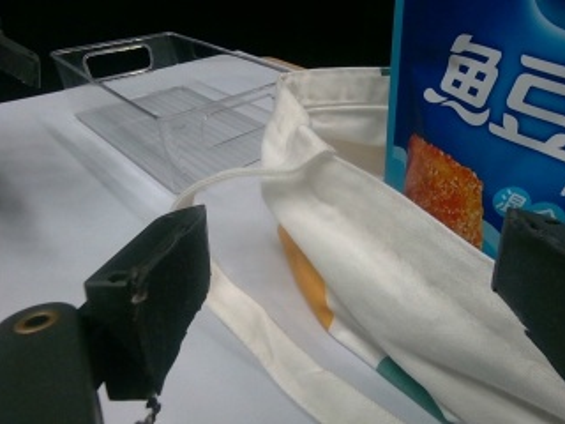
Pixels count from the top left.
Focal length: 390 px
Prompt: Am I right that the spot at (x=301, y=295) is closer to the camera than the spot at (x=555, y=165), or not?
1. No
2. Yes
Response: 1

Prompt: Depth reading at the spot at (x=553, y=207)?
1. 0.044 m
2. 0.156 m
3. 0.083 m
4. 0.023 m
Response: 2

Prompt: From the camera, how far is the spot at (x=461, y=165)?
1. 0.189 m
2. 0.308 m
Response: 1

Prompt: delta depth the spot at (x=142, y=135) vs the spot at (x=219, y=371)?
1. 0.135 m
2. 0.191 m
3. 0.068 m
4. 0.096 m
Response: 1

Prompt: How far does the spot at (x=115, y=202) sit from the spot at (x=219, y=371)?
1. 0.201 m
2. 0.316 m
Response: 1

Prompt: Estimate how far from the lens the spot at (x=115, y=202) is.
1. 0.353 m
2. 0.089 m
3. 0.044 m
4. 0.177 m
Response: 1

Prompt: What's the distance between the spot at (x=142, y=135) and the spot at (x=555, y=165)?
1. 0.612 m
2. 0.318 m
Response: 2

